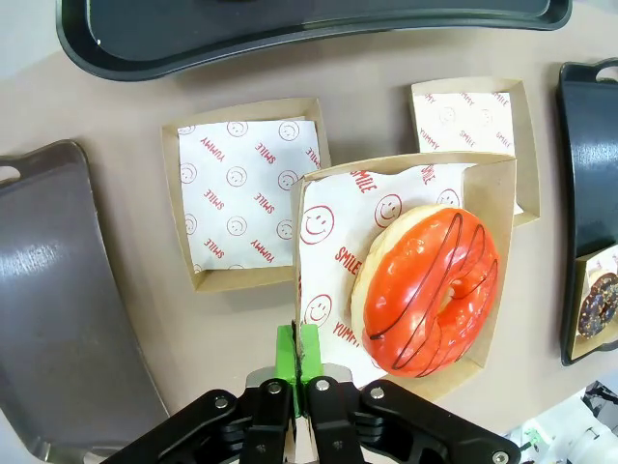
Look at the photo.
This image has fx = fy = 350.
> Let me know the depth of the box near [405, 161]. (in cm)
15.0
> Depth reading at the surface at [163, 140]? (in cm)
27.9
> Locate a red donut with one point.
[431, 290]
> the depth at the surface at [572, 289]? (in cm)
33.4
